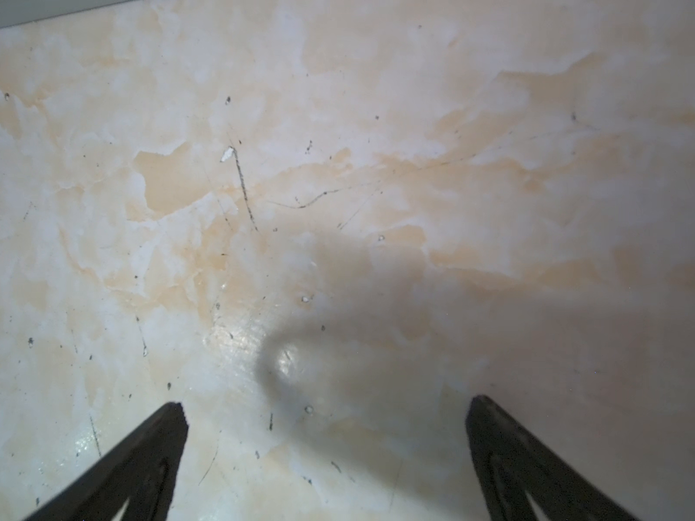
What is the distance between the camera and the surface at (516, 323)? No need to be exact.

10 cm.

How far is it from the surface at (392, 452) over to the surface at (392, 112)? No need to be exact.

11 cm.

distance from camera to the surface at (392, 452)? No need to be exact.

11 cm.

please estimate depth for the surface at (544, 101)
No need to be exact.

10 cm.

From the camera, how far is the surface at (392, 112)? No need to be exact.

10 cm.

